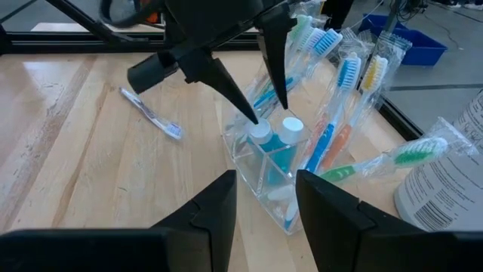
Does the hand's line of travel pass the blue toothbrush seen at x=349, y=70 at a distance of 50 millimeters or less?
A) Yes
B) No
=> B
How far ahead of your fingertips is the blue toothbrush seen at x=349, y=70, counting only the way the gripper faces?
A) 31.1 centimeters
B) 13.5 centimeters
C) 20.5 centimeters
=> B
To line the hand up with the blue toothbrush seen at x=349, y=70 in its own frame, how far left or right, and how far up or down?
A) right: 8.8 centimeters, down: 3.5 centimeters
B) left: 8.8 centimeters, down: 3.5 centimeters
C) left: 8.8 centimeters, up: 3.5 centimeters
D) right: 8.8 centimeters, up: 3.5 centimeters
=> D
